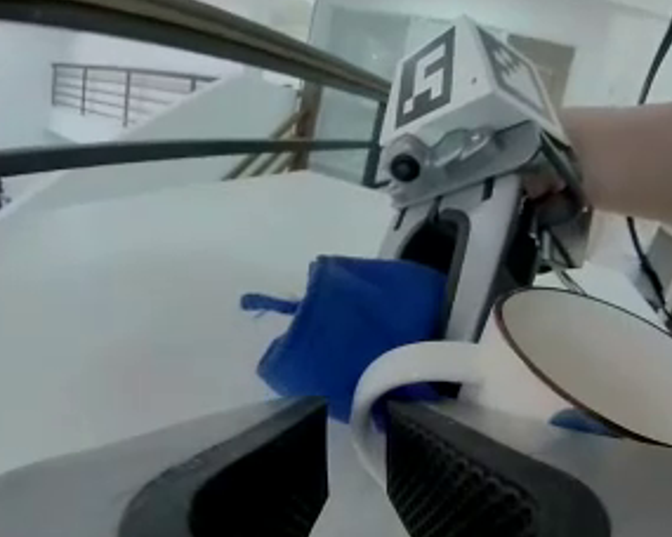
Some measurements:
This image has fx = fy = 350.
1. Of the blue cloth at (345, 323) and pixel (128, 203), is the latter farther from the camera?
yes
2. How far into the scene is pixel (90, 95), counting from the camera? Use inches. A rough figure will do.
165 in
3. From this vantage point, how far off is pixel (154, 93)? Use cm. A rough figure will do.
408 cm
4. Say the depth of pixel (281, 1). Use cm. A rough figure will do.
351 cm
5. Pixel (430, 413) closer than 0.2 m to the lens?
yes
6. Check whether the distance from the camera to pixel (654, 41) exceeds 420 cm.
no
